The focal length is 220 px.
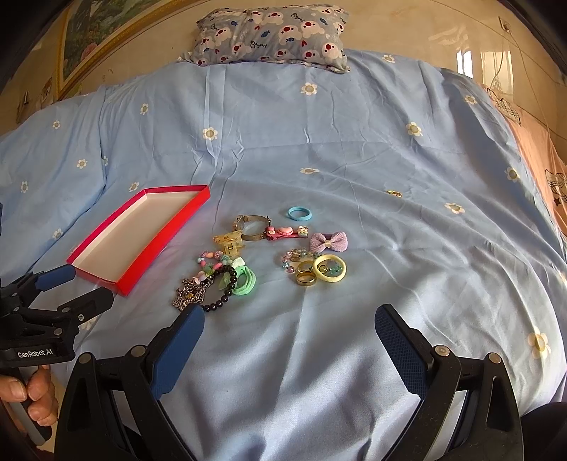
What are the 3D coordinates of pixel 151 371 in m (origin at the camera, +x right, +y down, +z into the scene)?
(-0.048, 0.045, 0.056)

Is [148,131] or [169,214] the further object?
[148,131]

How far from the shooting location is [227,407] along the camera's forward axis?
12.1 cm

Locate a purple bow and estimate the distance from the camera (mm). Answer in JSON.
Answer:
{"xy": [329, 240], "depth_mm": 273}

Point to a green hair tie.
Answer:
[244, 281]

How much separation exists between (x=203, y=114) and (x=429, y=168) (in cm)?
65.9

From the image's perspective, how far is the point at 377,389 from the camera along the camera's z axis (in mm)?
121

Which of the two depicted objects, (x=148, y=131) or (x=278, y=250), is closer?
(x=278, y=250)

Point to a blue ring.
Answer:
[300, 213]

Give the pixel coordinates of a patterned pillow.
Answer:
[273, 34]

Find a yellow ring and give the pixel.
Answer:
(329,271)

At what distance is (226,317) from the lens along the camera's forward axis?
19.7 centimetres

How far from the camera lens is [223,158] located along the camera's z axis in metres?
0.572

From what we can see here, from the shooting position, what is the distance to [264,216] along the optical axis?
350 mm

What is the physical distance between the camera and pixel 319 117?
539mm

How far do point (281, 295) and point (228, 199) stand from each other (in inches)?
11.71

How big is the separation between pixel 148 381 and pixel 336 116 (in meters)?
0.650

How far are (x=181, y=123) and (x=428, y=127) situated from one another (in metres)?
0.741

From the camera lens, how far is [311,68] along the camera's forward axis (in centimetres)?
50.8

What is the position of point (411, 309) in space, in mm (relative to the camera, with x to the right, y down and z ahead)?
(116, 62, 174)

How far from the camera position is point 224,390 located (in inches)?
5.24

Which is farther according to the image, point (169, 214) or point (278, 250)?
point (169, 214)
